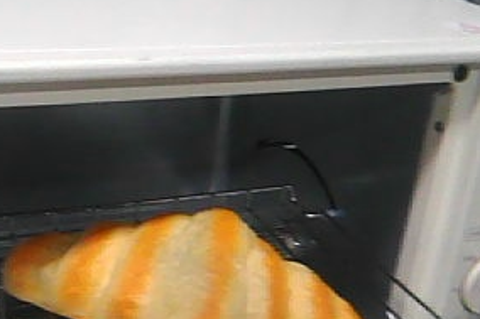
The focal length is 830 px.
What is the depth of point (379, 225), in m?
0.43
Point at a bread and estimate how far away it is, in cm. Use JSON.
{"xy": [190, 286], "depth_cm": 33.6}
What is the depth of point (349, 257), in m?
0.46
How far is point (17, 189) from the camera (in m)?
0.47
